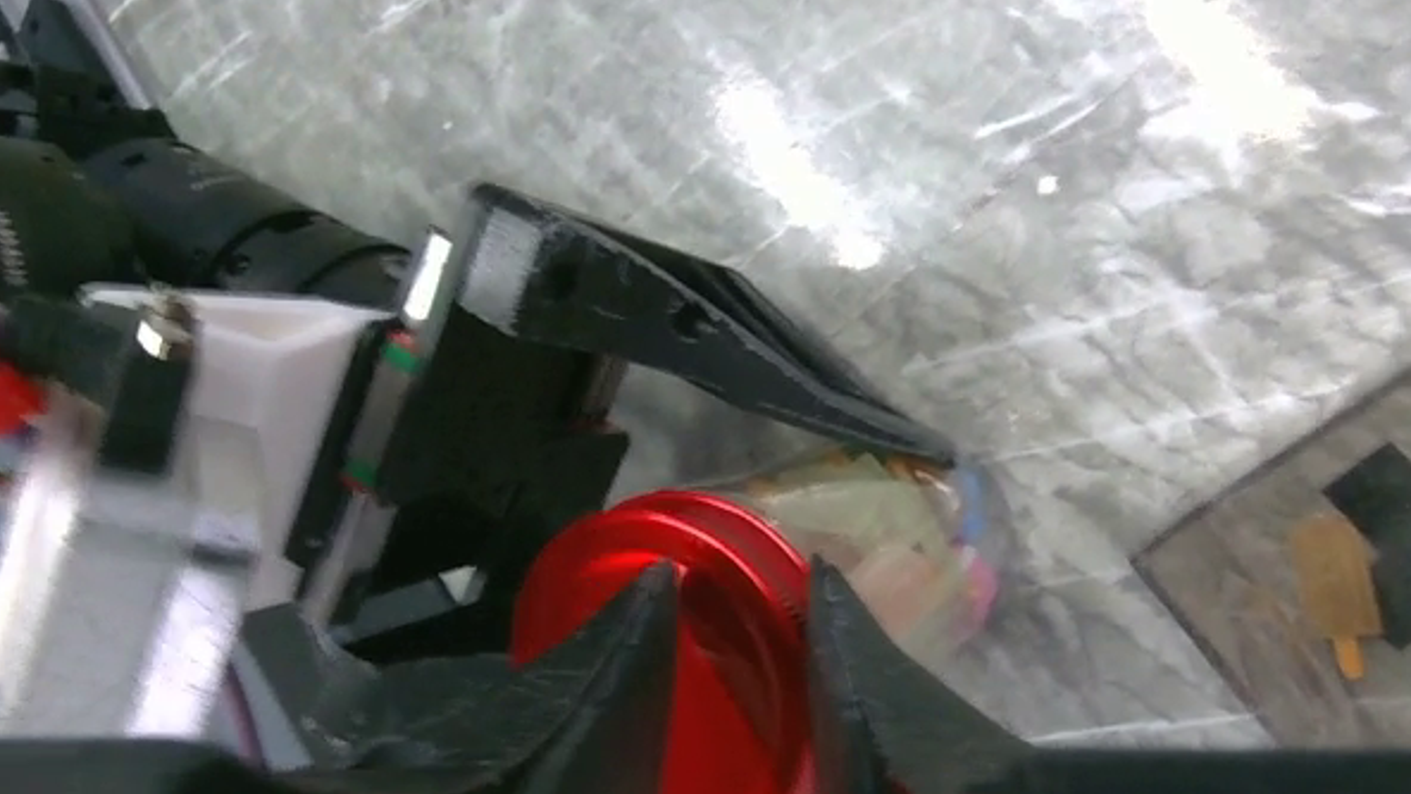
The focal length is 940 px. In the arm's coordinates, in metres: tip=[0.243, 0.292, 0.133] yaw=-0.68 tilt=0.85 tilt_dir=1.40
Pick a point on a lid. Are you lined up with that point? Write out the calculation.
Lid: at (709, 714)
Spot straight below the gripper: (745, 580)
Error right in the picture ≈ -0.007 m
Error up in the picture ≈ -0.023 m
Picture right, in the arm's axes = (cos(yaw), sin(yaw)) = (cos(-0.68), sin(-0.68)) = (0.778, -0.629)
Picture up, in the arm's axes = (-sin(yaw), cos(yaw)) = (0.629, 0.778)
Move = error right × picture right + error up × picture up = -0.007 × (0.778, -0.629) + (-0.023) × (0.629, 0.778) = (-0.020, -0.013) m
Goal = tip + move = (0.243, 0.292) + (-0.020, -0.013) = (0.223, 0.279) m
Length of the move = √((-0.020)² + (-0.013)²) = 0.024 m
Lined up (within 0.02 m)? 0.024 ≥ 0.02, so no
